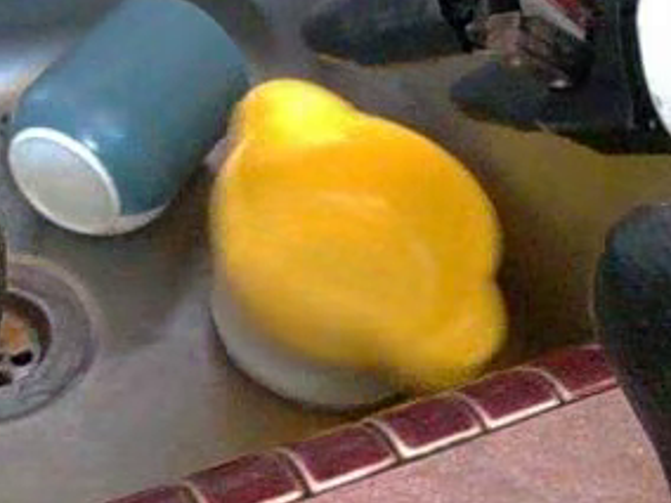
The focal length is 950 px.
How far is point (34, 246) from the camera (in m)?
0.43
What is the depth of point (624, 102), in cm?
23.6
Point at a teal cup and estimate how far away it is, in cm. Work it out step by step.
Position in the image: (114, 128)
Endpoints: (36, 208), (218, 26)
Span in the image = √((218 − 36)² + (208 − 26)²) = 257 px
Real span ≈ 11.5 cm
Depth = focal length × real span / span in the image = 950 × 11.5 / 257 = 42.5 cm
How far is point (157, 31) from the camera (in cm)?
41.9
